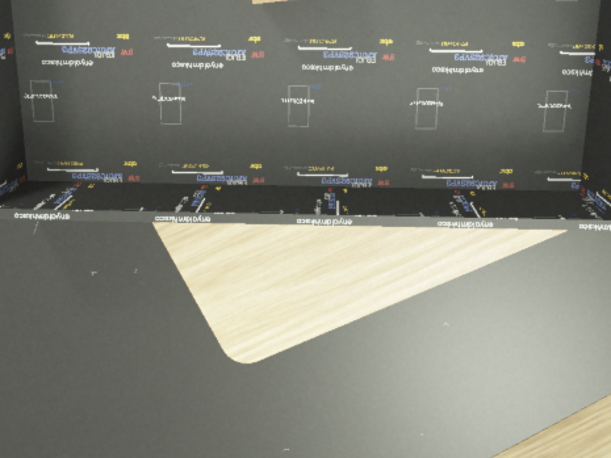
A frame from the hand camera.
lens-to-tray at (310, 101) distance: 35 centimeters
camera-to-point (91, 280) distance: 39 centimeters
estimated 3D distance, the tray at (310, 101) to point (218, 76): 5 centimeters
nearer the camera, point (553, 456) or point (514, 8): point (514, 8)
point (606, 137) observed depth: 33 centimeters
